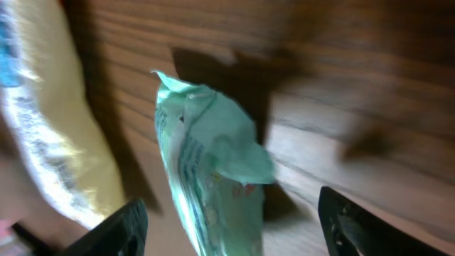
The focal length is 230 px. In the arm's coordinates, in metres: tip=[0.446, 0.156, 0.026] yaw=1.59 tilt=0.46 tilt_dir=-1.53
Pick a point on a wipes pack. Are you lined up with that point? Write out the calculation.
Wipes pack: at (218, 166)
Where the gripper would land: (225, 210)
Error right in the image ≈ -0.006 m
Error up in the image ≈ 0.018 m
Image right, in the arm's axes = (cos(yaw), sin(yaw)) = (cos(1.59), sin(1.59)) = (-0.019, 1.000)
Image up, in the arm's axes = (-sin(yaw), cos(yaw)) = (-1.000, -0.019)
Move = error right × image right + error up × image up = -0.006 × (-0.019, 1.000) + 0.018 × (-1.000, -0.019) = (-0.018, -0.006) m
Goal = tip + move = (0.446, 0.156) + (-0.018, -0.006) = (0.428, 0.150) m
Distance to move = √((-0.018)² + (-0.006)²) = 0.019 m
Lined up (within 0.02 m)? 0.019 < 0.02, so yes
